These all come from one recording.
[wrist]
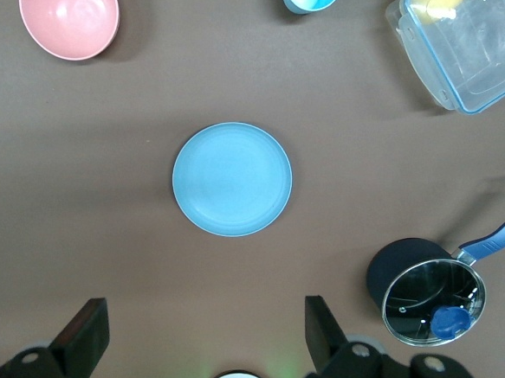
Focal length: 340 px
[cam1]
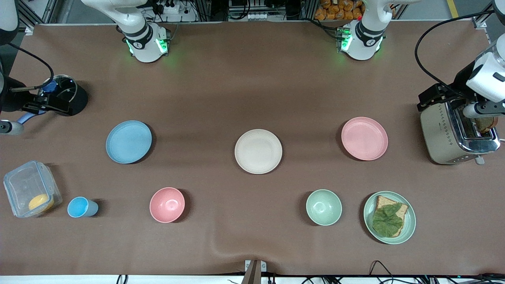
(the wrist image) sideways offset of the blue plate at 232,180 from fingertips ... Right 2cm
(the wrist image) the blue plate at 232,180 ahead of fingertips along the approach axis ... 42cm
